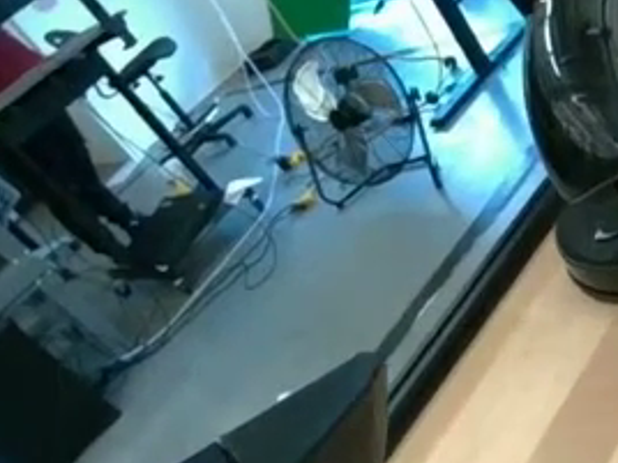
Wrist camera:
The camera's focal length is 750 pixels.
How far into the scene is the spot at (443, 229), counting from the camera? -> 257.9 cm
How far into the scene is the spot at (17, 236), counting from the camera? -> 340.8 cm
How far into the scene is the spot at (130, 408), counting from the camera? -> 296.7 cm
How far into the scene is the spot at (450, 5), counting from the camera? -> 321.6 cm
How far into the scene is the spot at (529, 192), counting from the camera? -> 58.1 cm
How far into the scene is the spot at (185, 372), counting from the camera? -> 292.9 cm
